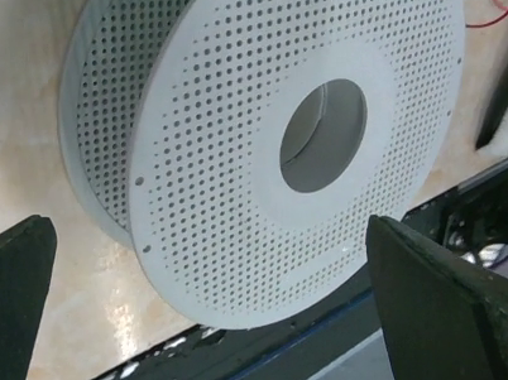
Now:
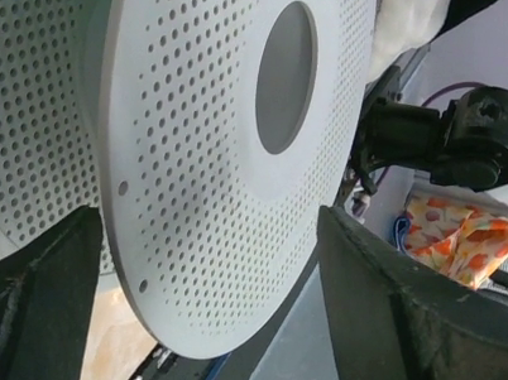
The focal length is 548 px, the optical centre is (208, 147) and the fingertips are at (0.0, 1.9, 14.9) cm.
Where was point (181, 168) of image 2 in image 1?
[192, 180]
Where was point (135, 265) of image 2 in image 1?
[142, 234]
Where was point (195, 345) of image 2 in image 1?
[195, 312]
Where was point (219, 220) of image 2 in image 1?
[225, 225]
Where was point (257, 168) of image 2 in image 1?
[275, 198]
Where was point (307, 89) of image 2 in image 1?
[352, 148]
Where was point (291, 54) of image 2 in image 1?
[347, 118]
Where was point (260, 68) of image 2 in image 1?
[290, 125]
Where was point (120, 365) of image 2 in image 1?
[169, 322]
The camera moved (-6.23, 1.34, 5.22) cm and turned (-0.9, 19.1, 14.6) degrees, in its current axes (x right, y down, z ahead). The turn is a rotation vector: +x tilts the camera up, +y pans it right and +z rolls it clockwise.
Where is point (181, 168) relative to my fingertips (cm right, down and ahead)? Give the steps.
Same point in image 1: (192, 180)
Lens distortion: small
Without the rotation = (192, 180) rotated by (0.9, -19.1, -14.6) degrees = (11, 201)
Disparity in x = 11 - 181 = -170 px
Pixels from centre = 11 - 208 = -197 px
Depth = (focal length * move right - pixels from centre * move ahead) / disparity = (548 * (-6.23) - (-197) * 5.22) / (-170) = (-3414.04 - (-1028.34)) / (-170) = -2385.7 / (-170) = 14.0 cm
Right of the camera = (x - centre x) * depth / focal length = (181 - 208) * 14.0 / 548 = -0.7 cm
Down from the camera = (y - centre y) * depth / focal length = (168 - 147) * 14.0 / 548 = 0.5 cm
Offset = (right, down, depth) - fingertips = (-0.7, 0.5, 14.0) - (0.0, 1.9, 14.9) = (-0.7, -1.4, -0.9) cm
Is that point where the fingertips would close? maybe
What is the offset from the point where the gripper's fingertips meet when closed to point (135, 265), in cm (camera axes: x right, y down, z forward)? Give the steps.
Same point in image 1: (142, 234)
Lens distortion: small
Without the rotation = (142, 234) rotated by (0.9, -19.1, -14.6) degrees = (-29, 273)
Disparity in x = -29 - 135 = -164 px
Pixels from centre = -29 - 208 = -237 px
Depth = (focal length * move right - pixels from centre * move ahead) / disparity = (548 * (-6.23) - (-237) * 5.22) / (-164) = (-3414.04 - (-1237.14)) / (-164) = -2176.9 / (-164) = 13.3 cm
Right of the camera = (x - centre x) * depth / focal length = (135 - 208) * 13.3 / 548 = -1.8 cm
Down from the camera = (y - centre y) * depth / focal length = (265 - 147) * 13.3 / 548 = 2.9 cm
Offset = (right, down, depth) - fingertips = (-1.8, 2.9, 13.3) - (0.0, 1.9, 14.9) = (-1.8, 1.0, -1.6) cm
Is that point where the fingertips would close? yes
